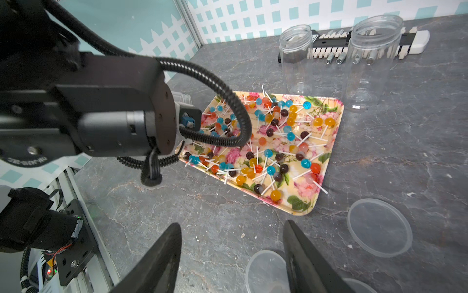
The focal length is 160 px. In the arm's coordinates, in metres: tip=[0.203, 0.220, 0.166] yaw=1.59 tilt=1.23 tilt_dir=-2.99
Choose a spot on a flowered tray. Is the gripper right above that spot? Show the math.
Flowered tray: at (299, 190)
Going straight down, the gripper lands at: (277, 272)
Gap right in the image ≈ 0.051 m
Gap up in the image ≈ 0.089 m
Image right, in the arm's axes = (cos(yaw), sin(yaw)) = (cos(1.59), sin(1.59)) = (-0.019, 1.000)
Image up, in the arm's axes = (-sin(yaw), cos(yaw)) = (-1.000, -0.019)
Move = gap right × image right + gap up × image up = 0.051 × (-0.019, 1.000) + 0.089 × (-1.000, -0.019) = (-0.090, 0.049) m
Target = tip + move = (0.203, 0.220) + (-0.090, 0.049) = (0.113, 0.269) m
Length of the move = √((-0.090)² + 0.049²) = 0.102 m
Lined up (within 0.02 m)? 0.102 ≥ 0.02, so no
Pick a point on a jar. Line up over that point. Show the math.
Jar: at (376, 35)
Going straight down, the gripper lands at: (277, 272)
Gap right in the image ≈ 0.193 m
Gap up in the image ≈ 0.222 m
Image right, in the arm's axes = (cos(yaw), sin(yaw)) = (cos(1.59), sin(1.59)) = (-0.019, 1.000)
Image up, in the arm's axes = (-sin(yaw), cos(yaw)) = (-1.000, -0.019)
Move = gap right × image right + gap up × image up = 0.193 × (-0.019, 1.000) + 0.222 × (-1.000, -0.019) = (-0.226, 0.189) m
Target = tip + move = (0.203, 0.220) + (-0.226, 0.189) = (-0.023, 0.409) m
Length of the move = √((-0.226)² + 0.189²) = 0.295 m
Lined up to begin with (within 0.02 m)? 0.295 ≥ 0.02, so no
